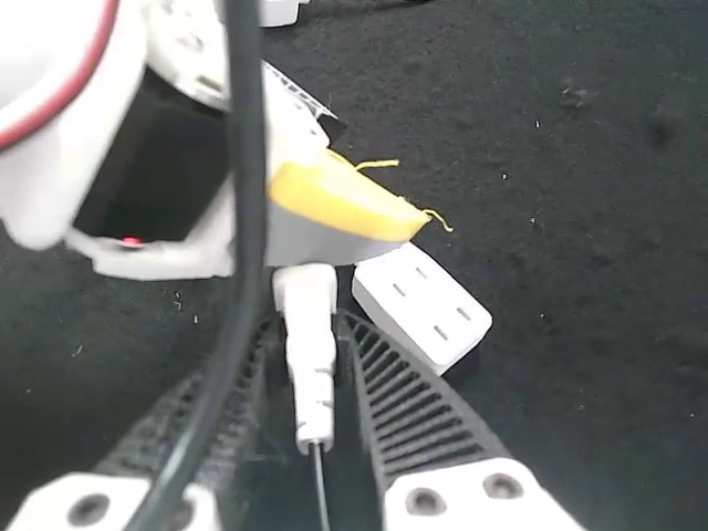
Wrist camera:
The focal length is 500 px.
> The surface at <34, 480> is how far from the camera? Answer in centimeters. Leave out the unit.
15.9
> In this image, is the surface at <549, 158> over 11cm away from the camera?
Yes
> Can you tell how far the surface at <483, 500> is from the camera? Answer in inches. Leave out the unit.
2.9
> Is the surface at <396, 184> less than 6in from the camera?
No
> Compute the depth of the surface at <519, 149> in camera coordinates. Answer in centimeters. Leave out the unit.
25.0
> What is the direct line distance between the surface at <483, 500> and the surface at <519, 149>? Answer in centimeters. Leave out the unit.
20.8
